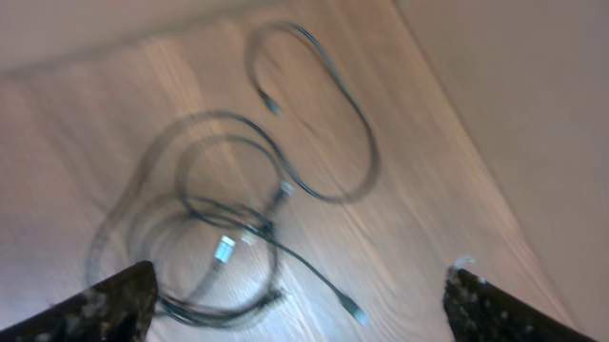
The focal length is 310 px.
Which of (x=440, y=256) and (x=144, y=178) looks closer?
(x=144, y=178)

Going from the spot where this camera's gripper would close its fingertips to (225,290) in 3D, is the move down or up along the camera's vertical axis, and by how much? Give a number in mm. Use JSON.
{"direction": "down", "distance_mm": 112}

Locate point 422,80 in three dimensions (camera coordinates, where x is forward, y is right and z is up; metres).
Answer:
(0.531, 0.201, 0.158)

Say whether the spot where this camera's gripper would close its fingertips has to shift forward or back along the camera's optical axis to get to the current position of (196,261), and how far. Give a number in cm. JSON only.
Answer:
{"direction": "forward", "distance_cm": 28.3}

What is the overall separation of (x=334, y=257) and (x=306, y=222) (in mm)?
62

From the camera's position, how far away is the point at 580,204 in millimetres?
431

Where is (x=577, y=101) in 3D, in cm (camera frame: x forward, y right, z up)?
(38.5, 34.2, 8.9)

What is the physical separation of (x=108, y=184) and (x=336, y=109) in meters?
0.324

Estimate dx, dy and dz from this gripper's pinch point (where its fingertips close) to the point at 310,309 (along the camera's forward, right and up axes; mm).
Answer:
(307, 8, -146)

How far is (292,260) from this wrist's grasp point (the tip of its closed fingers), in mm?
325

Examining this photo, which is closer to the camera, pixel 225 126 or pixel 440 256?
pixel 225 126

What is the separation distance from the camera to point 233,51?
44.9 centimetres

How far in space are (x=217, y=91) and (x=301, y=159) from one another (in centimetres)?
15.0

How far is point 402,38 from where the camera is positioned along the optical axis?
0.539 metres

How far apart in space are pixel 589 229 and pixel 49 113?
733 mm

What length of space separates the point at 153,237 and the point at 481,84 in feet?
1.701

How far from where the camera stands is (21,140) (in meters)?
0.357

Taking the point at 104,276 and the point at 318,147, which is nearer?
the point at 104,276

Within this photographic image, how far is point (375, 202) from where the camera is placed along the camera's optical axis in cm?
45.9

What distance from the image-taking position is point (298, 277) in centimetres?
40.6

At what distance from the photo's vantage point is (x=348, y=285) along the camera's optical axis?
1.384 ft

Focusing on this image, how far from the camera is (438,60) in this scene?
52.8 cm

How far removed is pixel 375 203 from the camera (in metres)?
0.459

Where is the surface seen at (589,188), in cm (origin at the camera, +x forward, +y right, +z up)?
(41.3, 38.4, -2.3)

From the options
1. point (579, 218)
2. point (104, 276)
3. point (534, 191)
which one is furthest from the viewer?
point (534, 191)

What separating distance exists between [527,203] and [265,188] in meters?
0.423

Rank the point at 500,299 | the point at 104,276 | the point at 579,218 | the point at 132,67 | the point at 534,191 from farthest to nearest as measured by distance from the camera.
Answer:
1. the point at 534,191
2. the point at 579,218
3. the point at 132,67
4. the point at 104,276
5. the point at 500,299
